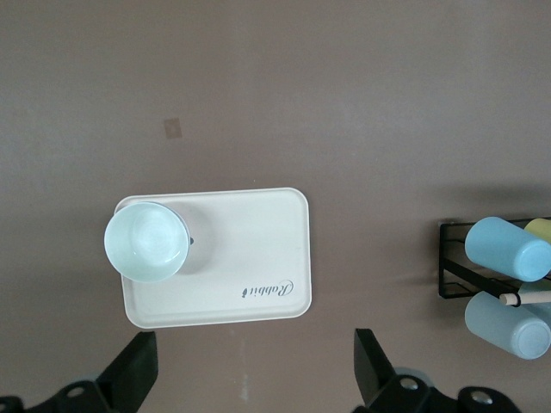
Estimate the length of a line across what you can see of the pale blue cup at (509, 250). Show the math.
Physical size ≈ 6.4 cm
Opposite edges: (501, 273), (518, 227)
Size in the image = √((518 - 501)² + (273 - 227)²) = 49 px
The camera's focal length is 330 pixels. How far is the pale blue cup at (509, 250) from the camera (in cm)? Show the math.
Distance = focal length · physical size / size in the image = 330 · 6.4 / 49 = 43.1 cm
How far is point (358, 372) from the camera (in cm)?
14.2
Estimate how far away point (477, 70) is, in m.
0.537
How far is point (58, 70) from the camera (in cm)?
49.6
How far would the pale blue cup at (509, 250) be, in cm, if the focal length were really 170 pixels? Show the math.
Distance = focal length · physical size / size in the image = 170 · 6.4 / 49 = 22.2 cm
